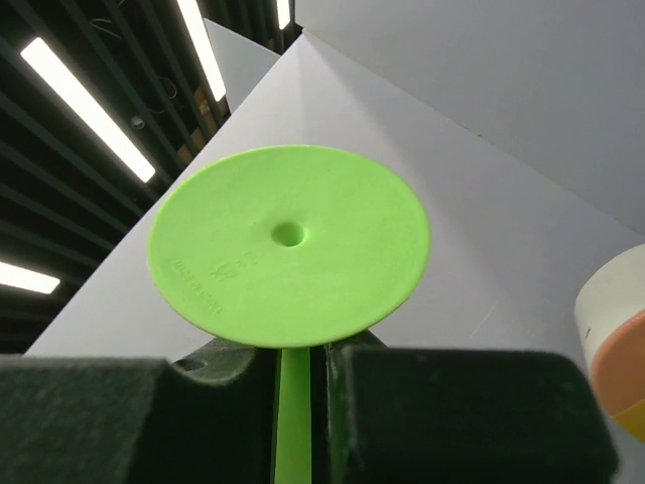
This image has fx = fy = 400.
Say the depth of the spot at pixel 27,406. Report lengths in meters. 0.030 m
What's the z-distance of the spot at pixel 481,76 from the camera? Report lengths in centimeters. 67.4 cm
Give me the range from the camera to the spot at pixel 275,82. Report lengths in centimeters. 81.4 cm
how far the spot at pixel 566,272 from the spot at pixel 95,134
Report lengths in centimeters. 220.5 cm
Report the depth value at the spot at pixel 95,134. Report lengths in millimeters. 2053 mm
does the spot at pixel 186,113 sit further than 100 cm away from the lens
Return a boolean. true
